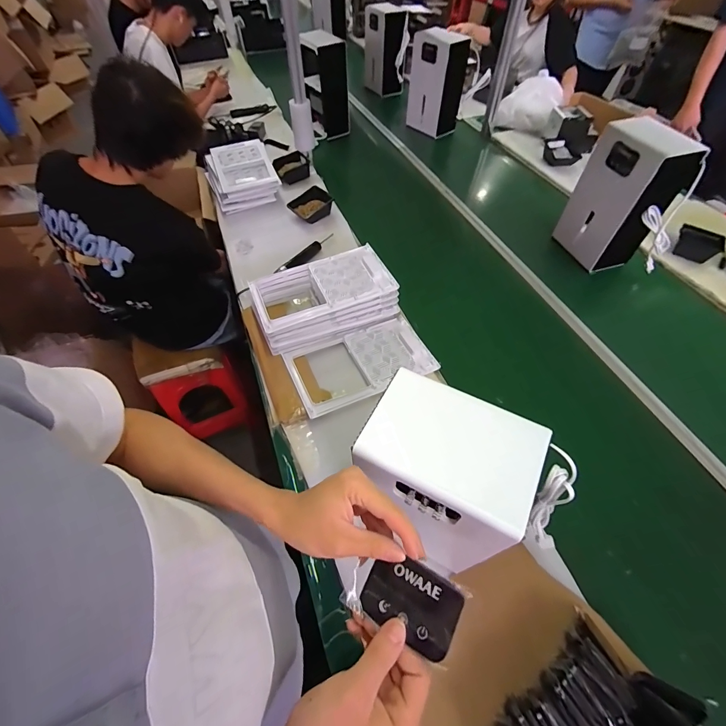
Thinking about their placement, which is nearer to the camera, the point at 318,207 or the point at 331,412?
the point at 331,412

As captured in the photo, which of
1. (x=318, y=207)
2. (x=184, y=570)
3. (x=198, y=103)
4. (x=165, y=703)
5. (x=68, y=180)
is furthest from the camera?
(x=198, y=103)

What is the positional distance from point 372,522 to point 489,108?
80.40 inches

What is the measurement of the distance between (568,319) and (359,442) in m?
0.89

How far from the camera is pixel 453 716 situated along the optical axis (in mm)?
562

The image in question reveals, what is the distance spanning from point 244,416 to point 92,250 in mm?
798

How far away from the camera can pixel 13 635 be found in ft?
0.52

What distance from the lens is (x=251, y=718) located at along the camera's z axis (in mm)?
252

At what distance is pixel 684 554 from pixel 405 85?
244.8 cm

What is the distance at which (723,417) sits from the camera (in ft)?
3.26

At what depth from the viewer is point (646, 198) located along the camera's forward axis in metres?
0.93

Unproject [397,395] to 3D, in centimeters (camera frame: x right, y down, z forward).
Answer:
(4.5, 4.2, 45.8)

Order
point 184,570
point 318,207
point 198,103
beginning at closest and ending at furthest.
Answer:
1. point 184,570
2. point 318,207
3. point 198,103

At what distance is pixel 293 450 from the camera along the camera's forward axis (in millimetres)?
784

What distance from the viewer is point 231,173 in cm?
136.5

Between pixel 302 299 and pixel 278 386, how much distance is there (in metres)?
0.32

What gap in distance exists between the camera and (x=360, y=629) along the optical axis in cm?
32.9

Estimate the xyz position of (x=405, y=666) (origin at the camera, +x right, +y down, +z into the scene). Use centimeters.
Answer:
(3.5, 25.2, 29.4)

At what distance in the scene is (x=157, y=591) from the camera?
0.22 m

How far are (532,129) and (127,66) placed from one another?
5.433 ft

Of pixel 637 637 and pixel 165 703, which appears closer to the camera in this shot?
pixel 165 703

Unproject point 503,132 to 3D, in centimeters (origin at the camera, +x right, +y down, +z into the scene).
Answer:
(69.0, -113.1, 173.9)
